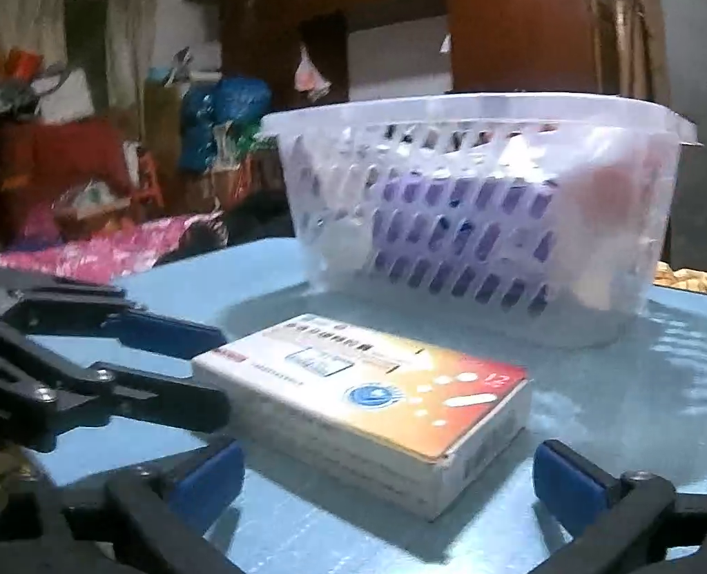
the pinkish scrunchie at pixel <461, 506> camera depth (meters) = No pinkish scrunchie visible.
